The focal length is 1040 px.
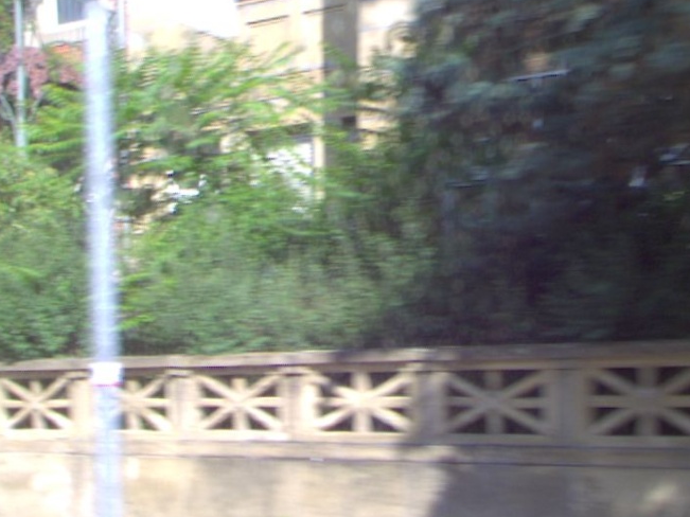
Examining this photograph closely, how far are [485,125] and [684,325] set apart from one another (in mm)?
1706

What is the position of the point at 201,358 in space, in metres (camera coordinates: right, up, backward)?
(-1.02, -0.69, -7.33)

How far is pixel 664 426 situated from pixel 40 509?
15.2 feet

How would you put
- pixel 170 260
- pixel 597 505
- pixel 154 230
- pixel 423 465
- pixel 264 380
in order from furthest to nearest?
pixel 154 230
pixel 170 260
pixel 264 380
pixel 423 465
pixel 597 505

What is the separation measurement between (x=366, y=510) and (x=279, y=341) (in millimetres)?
1390

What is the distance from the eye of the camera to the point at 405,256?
8.84m

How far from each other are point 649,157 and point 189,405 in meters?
3.48

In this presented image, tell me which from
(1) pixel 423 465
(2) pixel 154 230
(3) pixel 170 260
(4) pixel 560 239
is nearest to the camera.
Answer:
(1) pixel 423 465

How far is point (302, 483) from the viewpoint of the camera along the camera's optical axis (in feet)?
22.7

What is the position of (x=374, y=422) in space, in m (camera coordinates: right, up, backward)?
(0.21, -1.12, -7.30)

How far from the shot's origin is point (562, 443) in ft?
20.5

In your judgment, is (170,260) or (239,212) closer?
(170,260)

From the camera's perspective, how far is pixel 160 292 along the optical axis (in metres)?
8.44

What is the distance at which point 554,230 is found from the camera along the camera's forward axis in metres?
7.96

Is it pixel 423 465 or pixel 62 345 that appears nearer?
pixel 423 465

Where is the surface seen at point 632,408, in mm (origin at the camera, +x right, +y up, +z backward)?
(1677, -852, -6120)

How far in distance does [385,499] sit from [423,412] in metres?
0.61

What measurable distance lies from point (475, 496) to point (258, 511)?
157 cm

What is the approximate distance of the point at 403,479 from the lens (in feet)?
21.7

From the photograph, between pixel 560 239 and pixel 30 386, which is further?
pixel 560 239

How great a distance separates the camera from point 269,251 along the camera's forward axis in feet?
29.0

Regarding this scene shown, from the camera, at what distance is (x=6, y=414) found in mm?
8180

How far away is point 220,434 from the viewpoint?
7.24 meters
